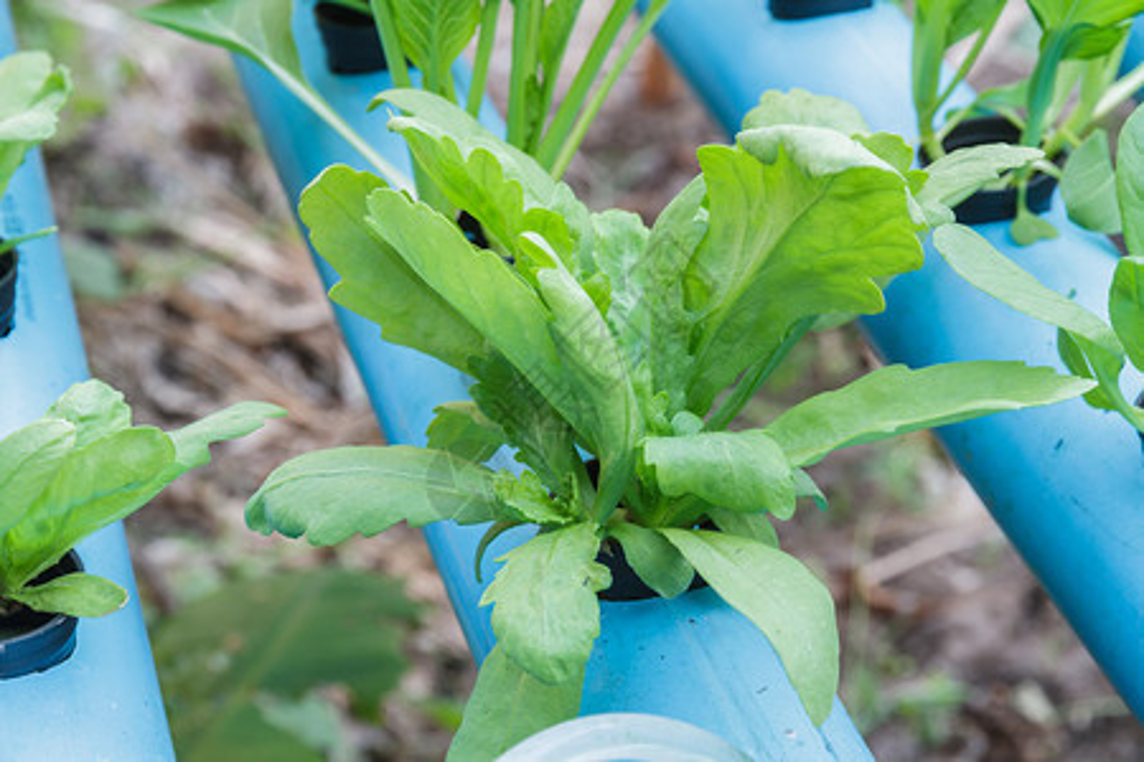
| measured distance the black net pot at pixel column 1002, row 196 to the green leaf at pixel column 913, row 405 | 21.2cm |
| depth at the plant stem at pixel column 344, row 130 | 89.1cm |
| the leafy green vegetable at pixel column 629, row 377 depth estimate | 69.7cm |
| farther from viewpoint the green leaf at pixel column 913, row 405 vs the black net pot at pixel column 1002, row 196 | The black net pot |
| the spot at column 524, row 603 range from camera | 64.4cm |
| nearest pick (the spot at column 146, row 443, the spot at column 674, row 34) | The spot at column 146, row 443 |
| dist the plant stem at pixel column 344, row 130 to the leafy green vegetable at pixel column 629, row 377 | 25.0cm |
